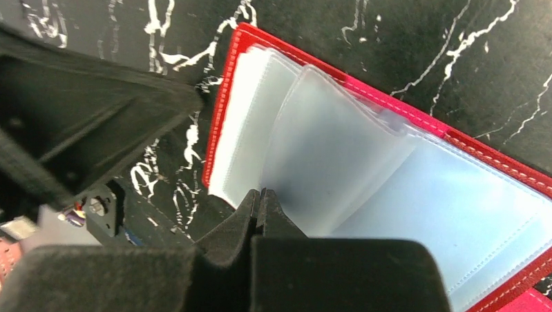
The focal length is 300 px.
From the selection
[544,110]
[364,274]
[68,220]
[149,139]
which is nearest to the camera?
[364,274]

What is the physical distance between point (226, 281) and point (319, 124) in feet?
0.323

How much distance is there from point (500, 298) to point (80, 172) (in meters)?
0.191

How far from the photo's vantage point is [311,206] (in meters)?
0.150

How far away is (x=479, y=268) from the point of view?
4.72 inches

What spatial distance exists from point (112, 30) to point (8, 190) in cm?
12.1

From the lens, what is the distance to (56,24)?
0.221 meters

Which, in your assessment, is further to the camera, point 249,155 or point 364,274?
point 249,155

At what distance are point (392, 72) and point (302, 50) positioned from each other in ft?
0.129

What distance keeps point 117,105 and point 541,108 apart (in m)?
0.166

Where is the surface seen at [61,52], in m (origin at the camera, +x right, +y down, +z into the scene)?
(-0.092, -0.045, 0.129)

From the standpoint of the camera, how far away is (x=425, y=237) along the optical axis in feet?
0.412

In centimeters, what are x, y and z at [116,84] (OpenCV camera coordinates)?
(-7.3, -3.3, 13.7)

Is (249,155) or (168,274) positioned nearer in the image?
(168,274)

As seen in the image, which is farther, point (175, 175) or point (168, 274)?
point (175, 175)

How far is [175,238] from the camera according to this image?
0.250 m

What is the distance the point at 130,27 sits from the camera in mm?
182

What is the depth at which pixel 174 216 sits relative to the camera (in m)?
0.235

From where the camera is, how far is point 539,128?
9.9 cm

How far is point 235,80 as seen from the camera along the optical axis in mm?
154

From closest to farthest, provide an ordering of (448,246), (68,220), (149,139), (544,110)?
(544,110), (448,246), (149,139), (68,220)

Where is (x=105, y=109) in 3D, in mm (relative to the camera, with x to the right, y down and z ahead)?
(-79, -22, 138)

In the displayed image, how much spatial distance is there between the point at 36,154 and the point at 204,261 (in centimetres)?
11.9
